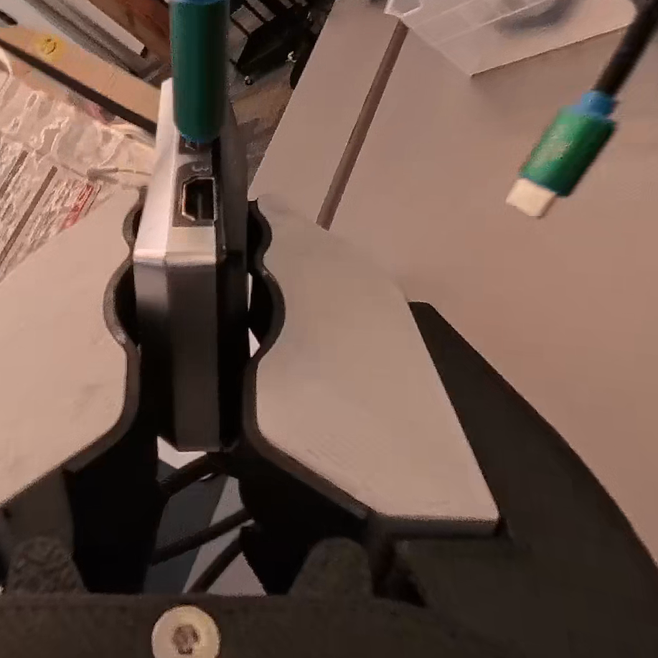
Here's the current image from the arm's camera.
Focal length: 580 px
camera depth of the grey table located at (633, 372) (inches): 13
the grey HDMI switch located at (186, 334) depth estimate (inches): 3
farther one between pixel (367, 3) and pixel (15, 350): pixel (367, 3)
